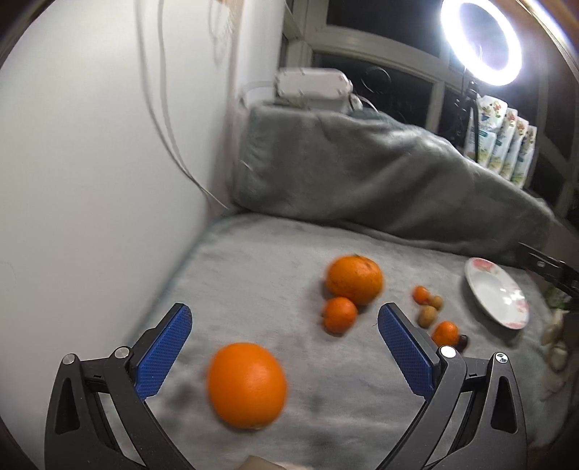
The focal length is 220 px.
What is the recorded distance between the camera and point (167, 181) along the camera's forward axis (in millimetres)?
240

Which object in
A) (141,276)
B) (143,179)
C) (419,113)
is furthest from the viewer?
(419,113)

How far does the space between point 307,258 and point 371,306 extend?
0.117 meters

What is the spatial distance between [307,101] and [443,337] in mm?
420

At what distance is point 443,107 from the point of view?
0.757 metres

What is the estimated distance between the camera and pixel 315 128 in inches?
12.80

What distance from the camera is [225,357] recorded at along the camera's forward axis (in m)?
0.146

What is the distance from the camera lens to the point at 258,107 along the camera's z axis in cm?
33.3

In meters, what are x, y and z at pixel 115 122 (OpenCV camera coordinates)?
(-0.149, -0.104, 0.132)

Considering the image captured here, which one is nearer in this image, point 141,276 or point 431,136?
point 141,276

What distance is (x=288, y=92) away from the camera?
1.082 ft

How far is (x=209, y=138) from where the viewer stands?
31.0 cm

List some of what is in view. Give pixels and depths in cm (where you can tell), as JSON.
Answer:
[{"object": "floral plate", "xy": [496, 293]}, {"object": "ring light", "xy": [481, 39]}, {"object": "small mandarin", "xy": [339, 314], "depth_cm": 22.0}, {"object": "large orange", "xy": [246, 385], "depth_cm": 12.9}, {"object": "white wall", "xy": [90, 163]}]

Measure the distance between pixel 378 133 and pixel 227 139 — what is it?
0.849 feet

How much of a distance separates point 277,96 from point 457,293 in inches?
19.61

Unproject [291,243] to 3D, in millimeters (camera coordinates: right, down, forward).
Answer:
(10, 5, 352)

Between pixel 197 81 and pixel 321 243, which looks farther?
pixel 321 243

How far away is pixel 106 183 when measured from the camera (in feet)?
0.475
